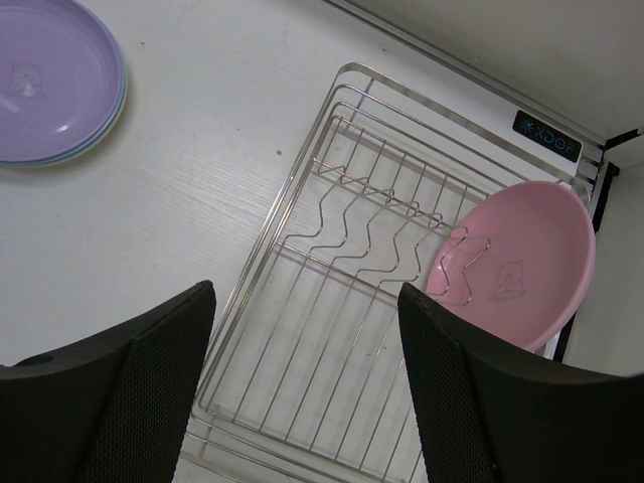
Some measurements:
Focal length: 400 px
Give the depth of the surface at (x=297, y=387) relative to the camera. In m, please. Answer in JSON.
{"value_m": 0.448}
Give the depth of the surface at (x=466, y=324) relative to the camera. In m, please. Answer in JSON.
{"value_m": 0.100}
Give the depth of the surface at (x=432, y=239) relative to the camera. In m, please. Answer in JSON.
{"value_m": 0.498}
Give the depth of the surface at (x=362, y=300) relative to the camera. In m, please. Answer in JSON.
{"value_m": 0.474}
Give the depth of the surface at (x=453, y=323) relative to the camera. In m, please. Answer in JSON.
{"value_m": 0.102}
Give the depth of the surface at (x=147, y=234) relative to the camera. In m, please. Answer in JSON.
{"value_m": 0.441}
